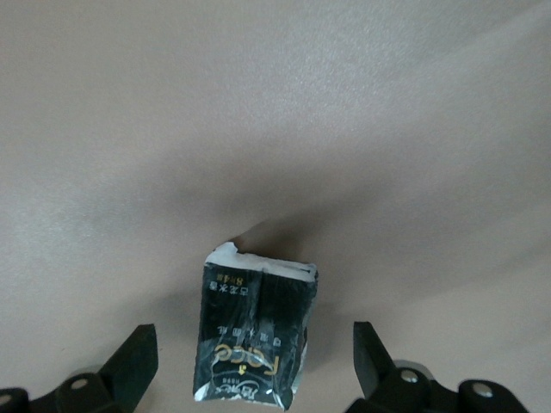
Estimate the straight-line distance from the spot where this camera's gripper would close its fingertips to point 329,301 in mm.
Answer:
42

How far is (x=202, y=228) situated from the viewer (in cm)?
17.2

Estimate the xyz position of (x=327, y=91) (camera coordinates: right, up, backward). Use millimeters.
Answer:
(23, 54, -154)

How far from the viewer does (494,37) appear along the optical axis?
0.145 metres

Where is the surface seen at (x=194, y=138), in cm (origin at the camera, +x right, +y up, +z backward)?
(-4.1, 3.4, -16.2)

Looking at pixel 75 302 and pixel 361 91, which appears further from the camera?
pixel 75 302

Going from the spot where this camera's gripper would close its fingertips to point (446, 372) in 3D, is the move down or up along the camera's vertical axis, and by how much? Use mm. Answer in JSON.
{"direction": "down", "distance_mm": 32}

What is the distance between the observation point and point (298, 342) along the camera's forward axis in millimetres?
157

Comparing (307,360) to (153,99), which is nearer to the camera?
(153,99)

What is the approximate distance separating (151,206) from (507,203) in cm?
17.8

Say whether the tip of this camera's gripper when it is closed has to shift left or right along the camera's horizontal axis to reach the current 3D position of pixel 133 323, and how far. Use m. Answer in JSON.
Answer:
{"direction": "left", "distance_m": 0.071}

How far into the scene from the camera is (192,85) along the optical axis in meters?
0.157

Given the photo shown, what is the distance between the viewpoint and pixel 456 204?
0.533 feet

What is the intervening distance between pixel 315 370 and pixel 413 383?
3.88 inches

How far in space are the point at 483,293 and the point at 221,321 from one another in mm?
135

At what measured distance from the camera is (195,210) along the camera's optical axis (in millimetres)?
170

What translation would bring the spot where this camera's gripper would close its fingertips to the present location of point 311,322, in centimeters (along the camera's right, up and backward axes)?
(2.9, -0.3, -1.8)

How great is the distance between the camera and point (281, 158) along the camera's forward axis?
16.2cm

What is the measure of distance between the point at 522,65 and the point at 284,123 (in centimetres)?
10.9

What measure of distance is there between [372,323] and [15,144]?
0.680ft

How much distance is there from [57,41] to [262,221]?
5.08 inches

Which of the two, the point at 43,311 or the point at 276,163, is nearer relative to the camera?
the point at 276,163

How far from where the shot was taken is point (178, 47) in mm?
153

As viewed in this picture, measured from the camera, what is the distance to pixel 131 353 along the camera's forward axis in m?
0.123

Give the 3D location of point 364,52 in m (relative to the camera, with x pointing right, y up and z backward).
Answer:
(0.039, 0.070, -0.149)
